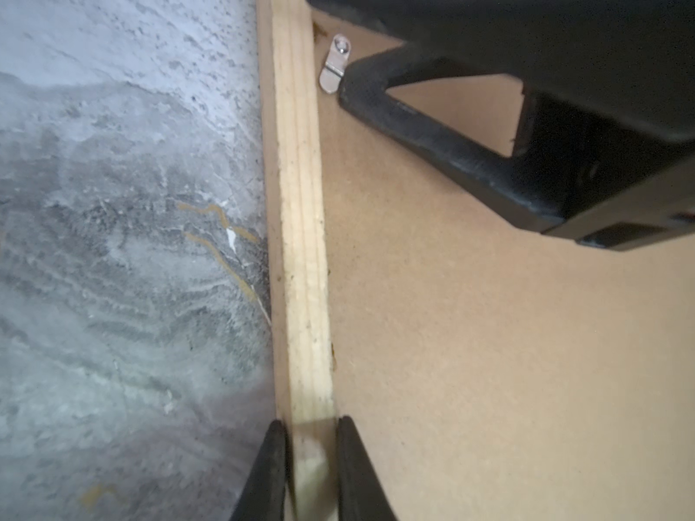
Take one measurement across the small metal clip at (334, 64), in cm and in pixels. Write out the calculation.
Real size: about 2.1 cm
Endpoints: (325, 92), (345, 36)
Apparent size = sqrt((345 - 325)^2 + (92 - 36)^2) = 59 px
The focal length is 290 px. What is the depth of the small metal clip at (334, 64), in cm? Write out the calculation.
Depth = focal length * real size / apparent size = 290 * 2.1 / 59 = 10.3 cm
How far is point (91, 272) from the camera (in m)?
0.09
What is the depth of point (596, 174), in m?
0.07
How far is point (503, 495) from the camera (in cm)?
12.3
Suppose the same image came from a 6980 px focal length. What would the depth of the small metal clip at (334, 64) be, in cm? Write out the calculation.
Depth = focal length * real size / apparent size = 6980 * 2.1 / 59 = 248.4 cm
